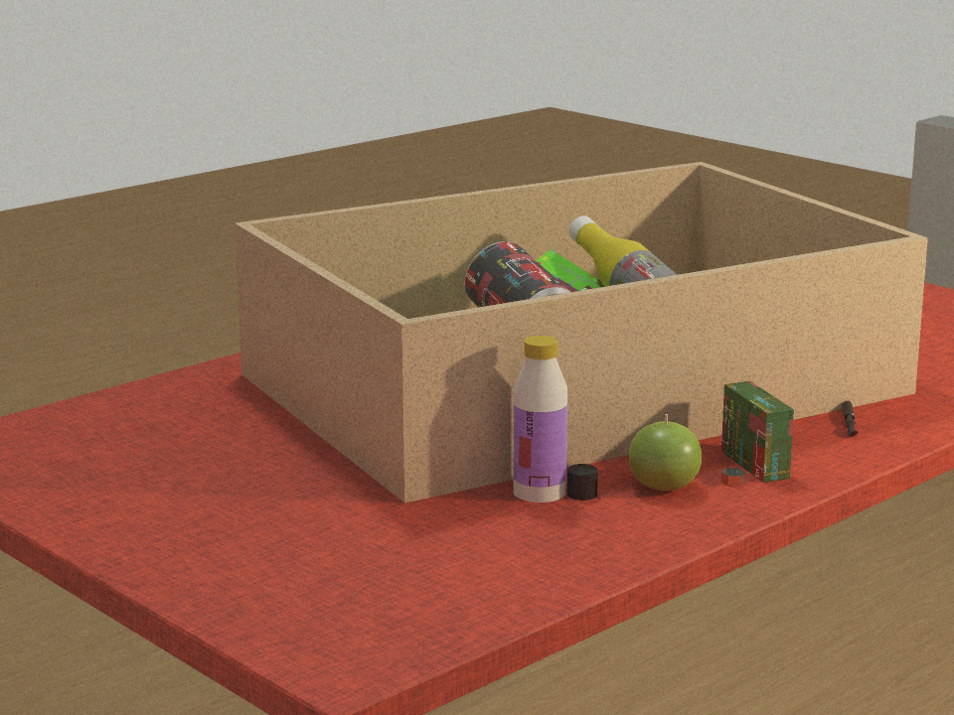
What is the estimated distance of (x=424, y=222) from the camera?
6.678ft

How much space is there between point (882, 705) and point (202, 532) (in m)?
1.903

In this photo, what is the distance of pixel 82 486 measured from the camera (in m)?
1.699

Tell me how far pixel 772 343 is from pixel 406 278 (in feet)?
1.451

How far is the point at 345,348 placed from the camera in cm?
172.6

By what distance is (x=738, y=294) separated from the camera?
177.8 cm

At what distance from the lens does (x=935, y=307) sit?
87.39 inches

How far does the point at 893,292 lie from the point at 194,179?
532.3 centimetres

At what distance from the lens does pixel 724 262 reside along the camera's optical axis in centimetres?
217.8

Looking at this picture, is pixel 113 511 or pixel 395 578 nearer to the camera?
pixel 395 578

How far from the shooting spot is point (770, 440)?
1.691 m

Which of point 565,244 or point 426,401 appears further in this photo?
point 565,244

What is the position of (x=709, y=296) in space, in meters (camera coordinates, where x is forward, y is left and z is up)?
(1.761, -0.223, 0.059)

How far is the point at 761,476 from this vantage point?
1.704 metres

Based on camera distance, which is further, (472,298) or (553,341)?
(472,298)

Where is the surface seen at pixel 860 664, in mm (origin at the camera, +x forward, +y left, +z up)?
(3327, -696, -558)

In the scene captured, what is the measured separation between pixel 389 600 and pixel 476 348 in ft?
0.912

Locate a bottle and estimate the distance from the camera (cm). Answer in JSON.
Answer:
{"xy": [540, 424], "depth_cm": 163.6}
